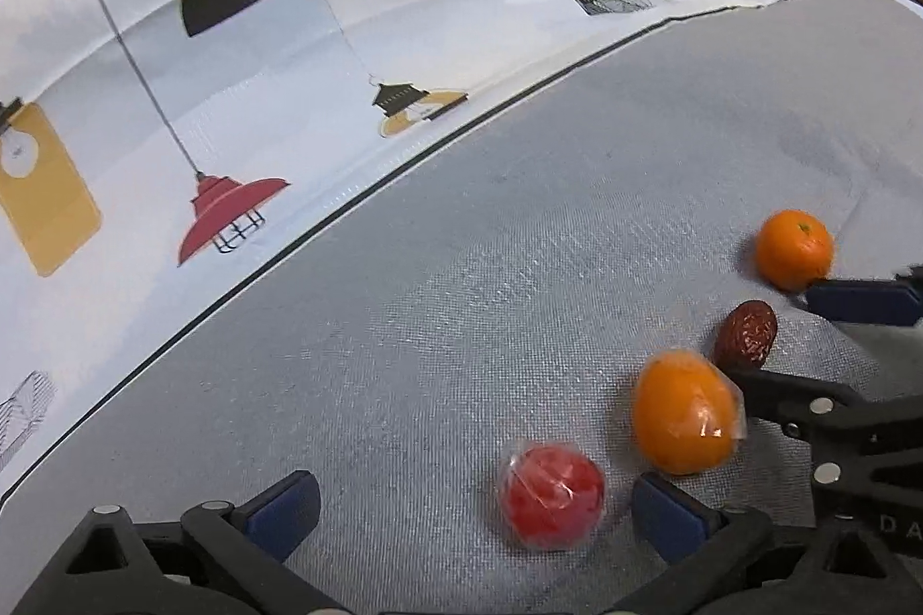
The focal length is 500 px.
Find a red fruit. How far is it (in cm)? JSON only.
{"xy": [551, 496], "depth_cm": 13.4}
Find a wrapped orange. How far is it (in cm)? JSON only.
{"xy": [684, 412], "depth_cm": 13.8}
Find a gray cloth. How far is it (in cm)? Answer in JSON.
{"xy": [426, 325], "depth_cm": 19.9}
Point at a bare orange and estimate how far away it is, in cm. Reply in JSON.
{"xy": [795, 247], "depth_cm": 17.5}
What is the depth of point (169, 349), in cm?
21.5
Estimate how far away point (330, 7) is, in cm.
27.3
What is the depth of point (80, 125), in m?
0.215
